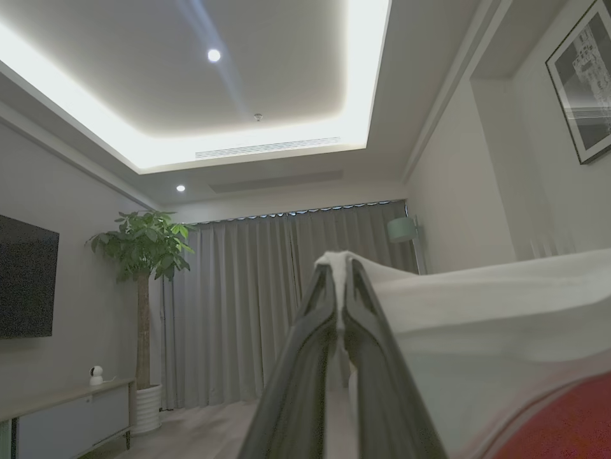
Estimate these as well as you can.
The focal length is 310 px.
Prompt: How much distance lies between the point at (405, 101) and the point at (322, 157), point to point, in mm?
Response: Just about 999 millimetres.

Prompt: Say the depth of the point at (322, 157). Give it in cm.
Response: It's about 315.5 centimetres away.

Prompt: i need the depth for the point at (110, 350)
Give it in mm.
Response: The point at (110, 350) sits about 2708 millimetres away.

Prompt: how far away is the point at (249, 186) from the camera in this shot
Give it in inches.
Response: Somewhere near 143.9 inches.

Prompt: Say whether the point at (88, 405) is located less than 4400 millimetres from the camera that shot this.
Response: yes

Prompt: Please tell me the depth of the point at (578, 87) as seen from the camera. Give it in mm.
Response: Close to 1338 millimetres.

